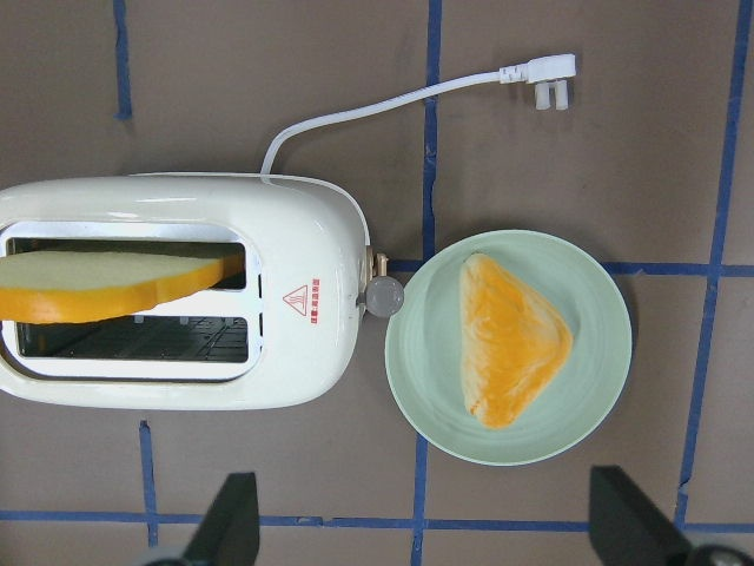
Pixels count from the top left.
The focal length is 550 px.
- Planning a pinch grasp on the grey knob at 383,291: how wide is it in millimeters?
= 22
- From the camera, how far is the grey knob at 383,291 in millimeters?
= 316
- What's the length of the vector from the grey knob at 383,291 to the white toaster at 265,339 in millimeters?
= 71
